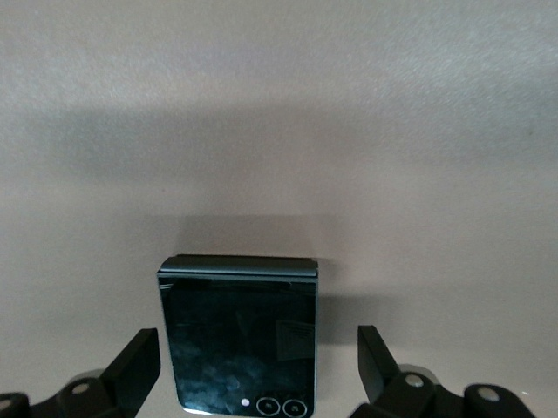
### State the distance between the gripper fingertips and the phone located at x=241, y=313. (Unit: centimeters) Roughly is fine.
2

